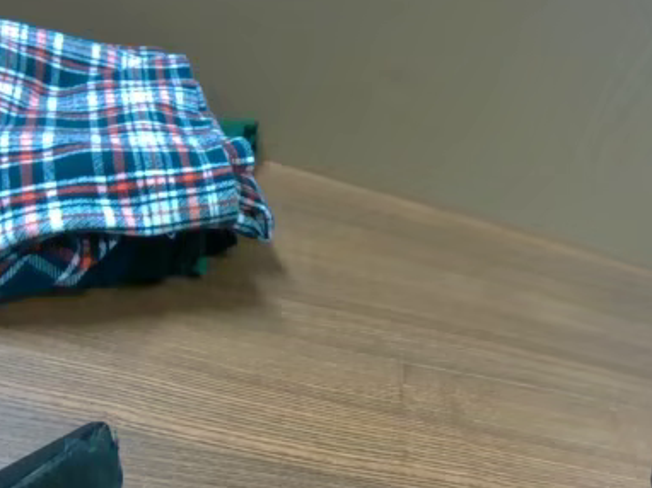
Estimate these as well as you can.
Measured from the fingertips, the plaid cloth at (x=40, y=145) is 13 in away.
